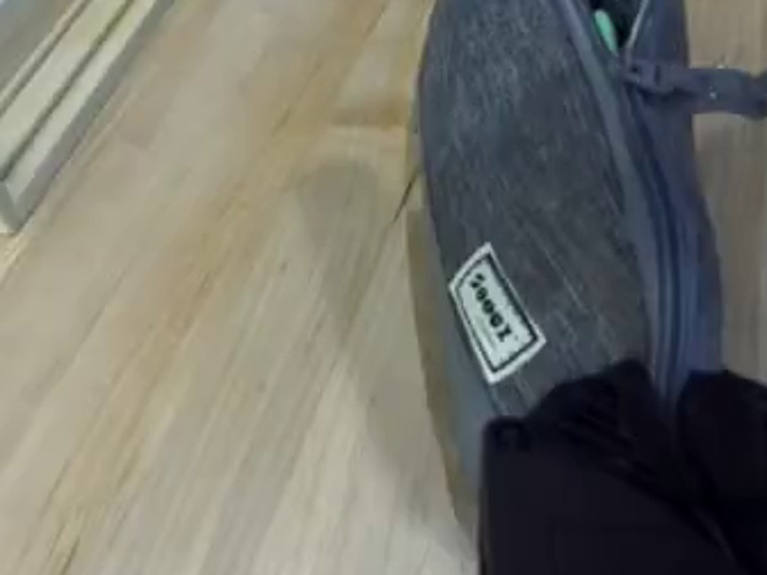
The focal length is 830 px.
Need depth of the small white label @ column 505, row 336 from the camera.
About 229 millimetres.
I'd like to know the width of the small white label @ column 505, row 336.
About 18 millimetres.
